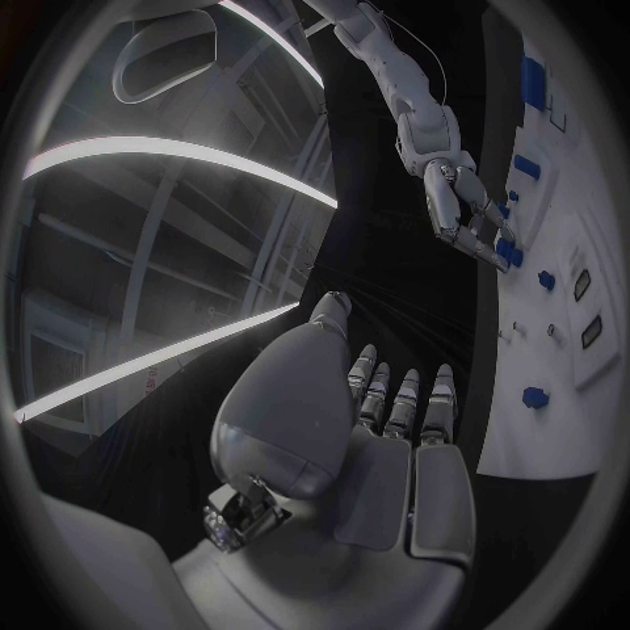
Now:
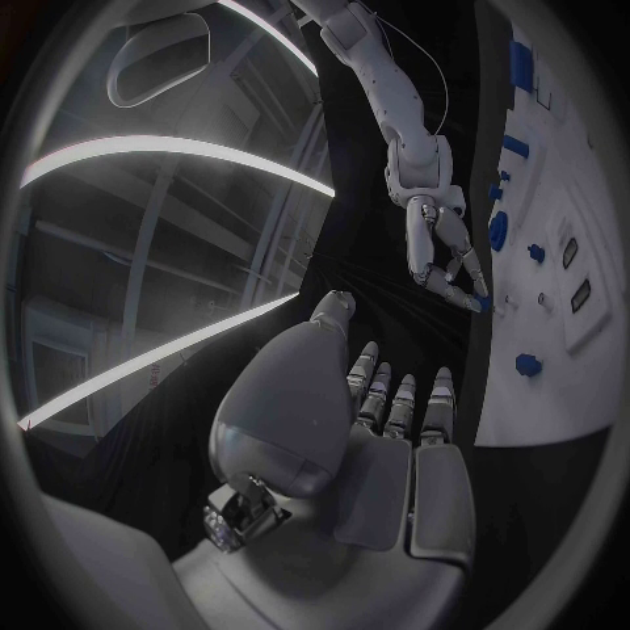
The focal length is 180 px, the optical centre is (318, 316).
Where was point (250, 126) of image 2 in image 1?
[255, 134]
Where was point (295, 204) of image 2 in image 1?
[298, 213]
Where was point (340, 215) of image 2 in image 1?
[342, 226]
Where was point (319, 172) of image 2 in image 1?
[322, 183]
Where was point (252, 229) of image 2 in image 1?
[254, 236]
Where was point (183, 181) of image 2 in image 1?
[186, 186]
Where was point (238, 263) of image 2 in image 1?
[239, 270]
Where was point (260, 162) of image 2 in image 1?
[264, 170]
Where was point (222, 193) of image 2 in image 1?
[225, 199]
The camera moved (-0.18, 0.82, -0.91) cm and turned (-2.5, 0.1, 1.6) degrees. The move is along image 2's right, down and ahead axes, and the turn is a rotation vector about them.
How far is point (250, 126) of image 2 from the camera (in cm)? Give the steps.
Match in image 1: (255, 134)
Lens distortion: too large to triangulate
Depth ≈ 184.8 cm
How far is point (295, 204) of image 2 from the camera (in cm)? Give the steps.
Match in image 1: (298, 213)
Lens distortion: too large to triangulate
Depth ≈ 276.7 cm
